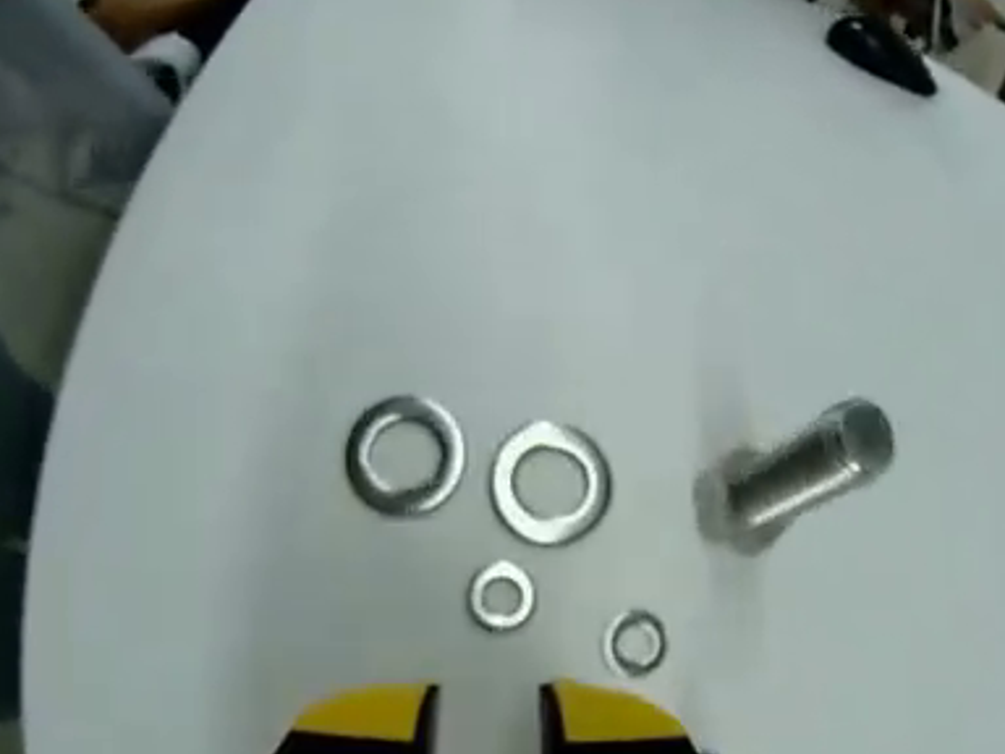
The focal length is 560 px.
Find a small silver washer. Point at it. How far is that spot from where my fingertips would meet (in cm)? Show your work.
Where the fingertips would meet: at (483, 696), depth ≈ 12.5 cm
Small silver washer: at (506, 574), depth ≈ 14.8 cm
Forward = object depth − fingertip depth = 14.8 − 12.5 = 2.3 cm
Right of the fingertips ≈ 0.7 cm
Down from the fingertips ≈ -2.6 cm
Total distance = √(forward² + right² + down²) = √(2.3² + 0.7² + (-2.6)²) = 3.5 cm
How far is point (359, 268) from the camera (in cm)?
18.1
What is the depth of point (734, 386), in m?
0.167
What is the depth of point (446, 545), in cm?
15.1
